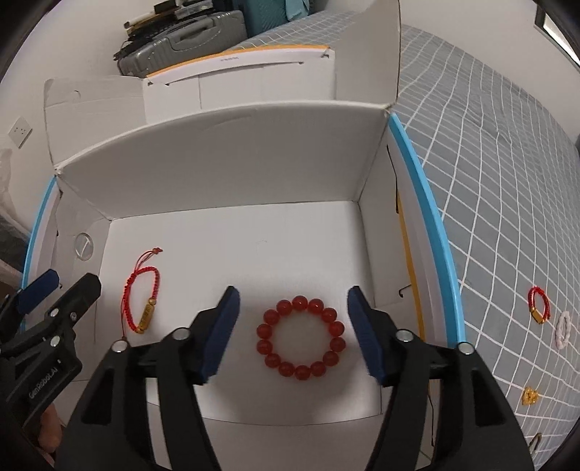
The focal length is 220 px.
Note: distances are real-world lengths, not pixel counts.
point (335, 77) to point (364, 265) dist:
29.6 centimeters.
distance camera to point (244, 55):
26.5 centimeters.
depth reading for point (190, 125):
13.3 centimeters.
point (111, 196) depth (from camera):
18.8 centimeters.
